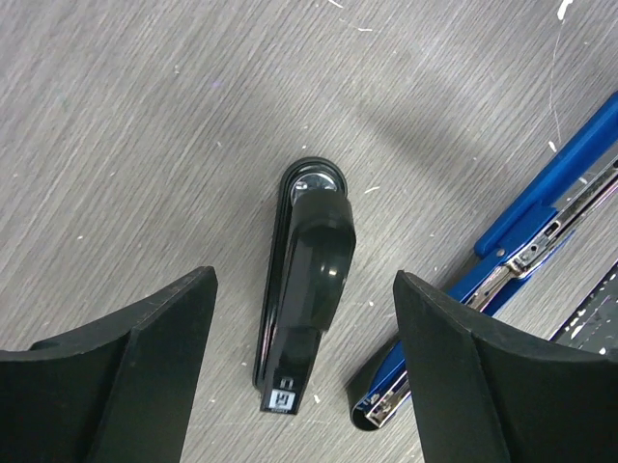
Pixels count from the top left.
(1) The blue stapler — left of the gripper or not?
Solution: no
(2) Estimate depth: the blue stapler.
Solution: about 232 millimeters
